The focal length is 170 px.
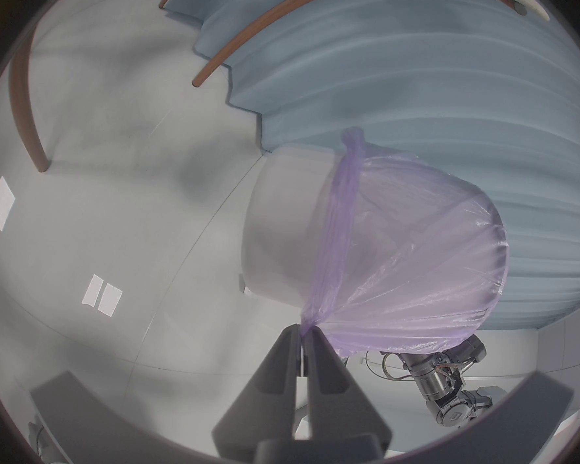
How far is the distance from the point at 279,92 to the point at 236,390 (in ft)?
3.352

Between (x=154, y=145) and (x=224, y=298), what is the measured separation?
447mm

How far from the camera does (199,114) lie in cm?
38.3

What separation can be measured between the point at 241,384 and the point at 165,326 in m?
0.421

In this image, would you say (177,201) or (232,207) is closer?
(177,201)

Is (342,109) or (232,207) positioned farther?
(232,207)

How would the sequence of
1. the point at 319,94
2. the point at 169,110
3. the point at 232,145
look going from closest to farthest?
the point at 169,110, the point at 319,94, the point at 232,145

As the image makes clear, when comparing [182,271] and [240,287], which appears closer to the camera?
[182,271]

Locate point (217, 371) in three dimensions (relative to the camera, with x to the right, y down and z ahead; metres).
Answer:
(-0.243, 0.452, 0.430)

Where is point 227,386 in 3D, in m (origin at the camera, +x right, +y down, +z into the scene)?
(-0.231, 0.549, 0.454)

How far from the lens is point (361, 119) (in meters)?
0.352

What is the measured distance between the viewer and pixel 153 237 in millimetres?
320

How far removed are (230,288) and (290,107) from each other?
59.9 cm

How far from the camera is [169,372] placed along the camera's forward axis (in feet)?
1.006

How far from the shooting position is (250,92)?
0.392 metres

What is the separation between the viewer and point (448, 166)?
0.357 meters

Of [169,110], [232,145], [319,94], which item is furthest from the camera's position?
[232,145]

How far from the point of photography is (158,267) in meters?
0.326

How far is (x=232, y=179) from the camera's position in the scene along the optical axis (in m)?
0.502

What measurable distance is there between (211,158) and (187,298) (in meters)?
0.380

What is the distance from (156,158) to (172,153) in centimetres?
4.1

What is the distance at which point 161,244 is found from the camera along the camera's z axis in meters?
0.334

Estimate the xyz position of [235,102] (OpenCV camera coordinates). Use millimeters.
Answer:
(-168, -391, 433)
